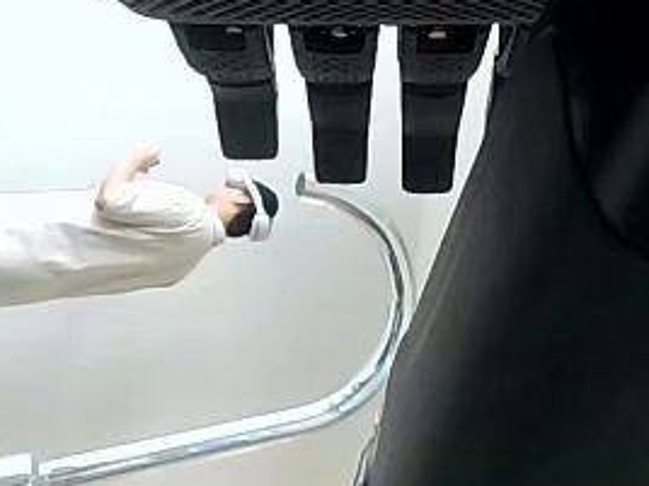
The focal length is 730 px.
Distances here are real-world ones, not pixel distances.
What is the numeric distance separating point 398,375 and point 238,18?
50 millimetres

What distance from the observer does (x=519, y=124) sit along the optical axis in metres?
0.065

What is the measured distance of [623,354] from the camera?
6.5cm

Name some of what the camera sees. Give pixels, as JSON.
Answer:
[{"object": "person", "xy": [69, 240]}]

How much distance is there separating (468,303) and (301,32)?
75mm

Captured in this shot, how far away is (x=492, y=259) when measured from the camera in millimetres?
69

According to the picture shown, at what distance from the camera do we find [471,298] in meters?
0.073

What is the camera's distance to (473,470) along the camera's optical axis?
7.9 centimetres

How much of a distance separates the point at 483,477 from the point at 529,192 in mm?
32

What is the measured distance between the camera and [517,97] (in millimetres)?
66

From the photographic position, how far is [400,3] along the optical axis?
8.4 centimetres

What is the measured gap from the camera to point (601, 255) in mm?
61

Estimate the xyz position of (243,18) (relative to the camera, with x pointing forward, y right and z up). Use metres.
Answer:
(0.095, -0.011, 0.029)

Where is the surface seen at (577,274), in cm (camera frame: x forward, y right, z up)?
(6.3, 2.2, -0.3)
